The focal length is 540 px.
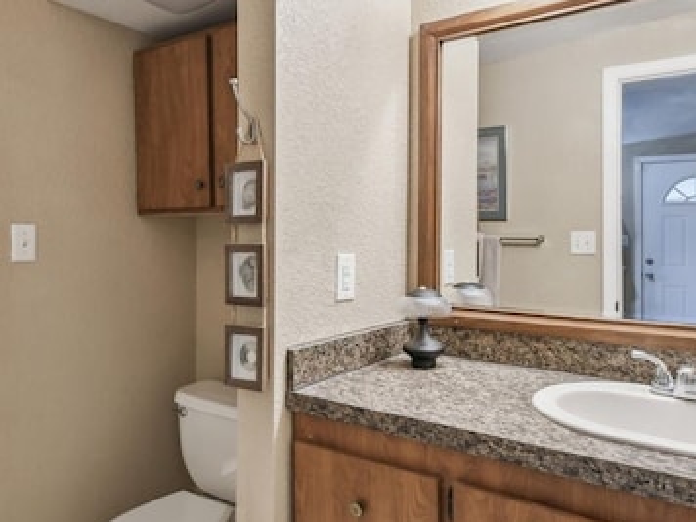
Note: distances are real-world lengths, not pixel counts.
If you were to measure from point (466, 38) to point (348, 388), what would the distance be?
1089 millimetres

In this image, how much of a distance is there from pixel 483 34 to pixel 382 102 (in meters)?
0.36

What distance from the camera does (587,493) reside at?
2.97ft

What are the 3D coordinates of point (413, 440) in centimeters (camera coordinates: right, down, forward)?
(13, 36, 108)

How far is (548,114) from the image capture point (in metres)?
1.54

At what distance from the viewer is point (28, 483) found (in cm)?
180

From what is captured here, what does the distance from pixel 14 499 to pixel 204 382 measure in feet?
2.34

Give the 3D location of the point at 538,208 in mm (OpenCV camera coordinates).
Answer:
(547, -151, 1553)

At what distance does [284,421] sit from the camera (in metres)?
1.27

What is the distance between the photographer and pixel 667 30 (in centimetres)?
134

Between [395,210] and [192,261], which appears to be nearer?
[395,210]

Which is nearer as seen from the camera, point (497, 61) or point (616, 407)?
point (616, 407)

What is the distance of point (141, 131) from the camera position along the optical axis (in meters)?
2.08

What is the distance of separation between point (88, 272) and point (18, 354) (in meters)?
0.36

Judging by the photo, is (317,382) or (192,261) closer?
(317,382)

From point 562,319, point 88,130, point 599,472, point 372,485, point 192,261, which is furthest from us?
point 192,261

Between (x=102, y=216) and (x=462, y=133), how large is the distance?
1.33m

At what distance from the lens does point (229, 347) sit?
1303mm

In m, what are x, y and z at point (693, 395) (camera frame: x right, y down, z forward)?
(0.74, 0.29, 1.16)

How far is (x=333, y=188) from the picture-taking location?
141 centimetres

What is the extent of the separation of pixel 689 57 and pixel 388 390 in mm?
1085

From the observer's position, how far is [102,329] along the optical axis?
6.58 feet

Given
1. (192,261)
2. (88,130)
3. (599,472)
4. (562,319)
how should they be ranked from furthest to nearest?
(192,261) → (88,130) → (562,319) → (599,472)
